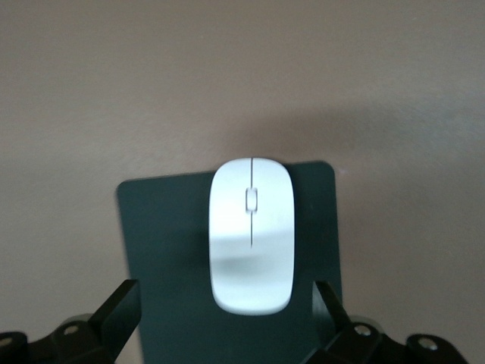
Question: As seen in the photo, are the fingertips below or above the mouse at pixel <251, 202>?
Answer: below

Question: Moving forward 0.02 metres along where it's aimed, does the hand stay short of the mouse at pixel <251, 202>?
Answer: yep

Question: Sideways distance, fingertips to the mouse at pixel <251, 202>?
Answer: 15 millimetres to the right

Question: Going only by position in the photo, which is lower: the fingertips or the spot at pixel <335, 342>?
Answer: the spot at pixel <335, 342>

